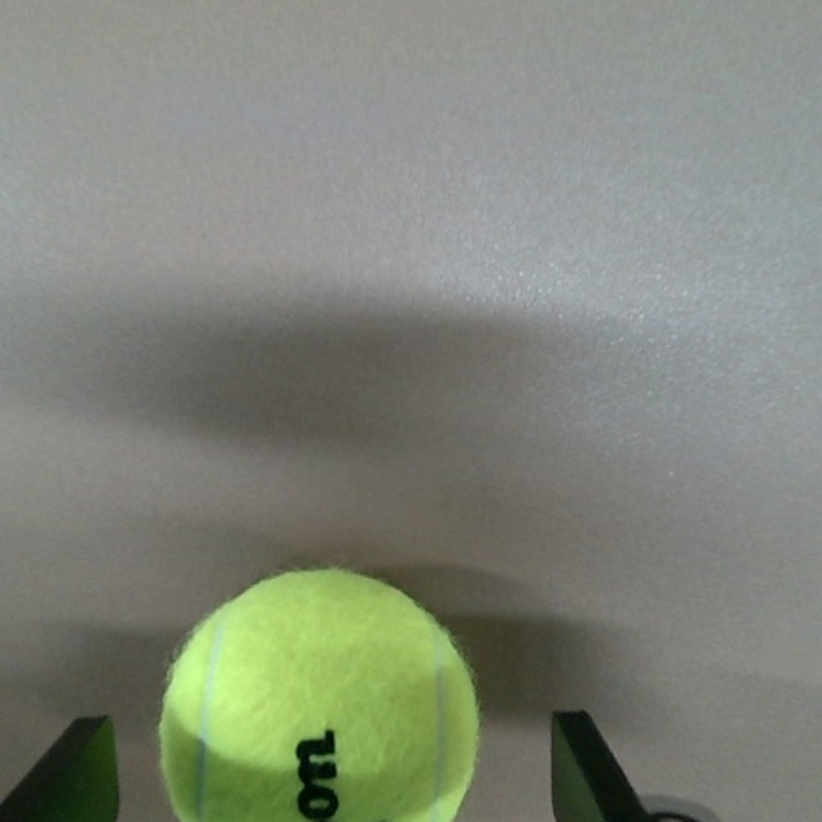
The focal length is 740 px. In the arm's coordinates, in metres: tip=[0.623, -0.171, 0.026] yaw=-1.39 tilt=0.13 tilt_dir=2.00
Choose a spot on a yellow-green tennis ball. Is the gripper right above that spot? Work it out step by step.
Yellow-green tennis ball: pixel (317, 736)
Spot straight below the gripper: (334, 732)
Offset right in the picture ≈ 0.002 m
Offset up in the picture ≈ 0.015 m
Picture right, in the arm's axes = (cos(yaw), sin(yaw)) = (cos(-1.39), sin(-1.39)) = (0.180, -0.984)
Picture up, in the arm's axes = (-sin(yaw), cos(yaw)) = (0.984, 0.180)
Move = offset right × picture right + offset up × picture up = 0.002 × (0.180, -0.984) + 0.015 × (0.984, 0.180) = (0.015, 0.001) m
New position = tip + move = (0.623, -0.171) + (0.015, 0.001) = (0.638, -0.170) m
Length of the move = √(0.015² + 0.001²) = 0.015 m
Lined up (within 0.02 m)? 0.015 < 0.02, so yes
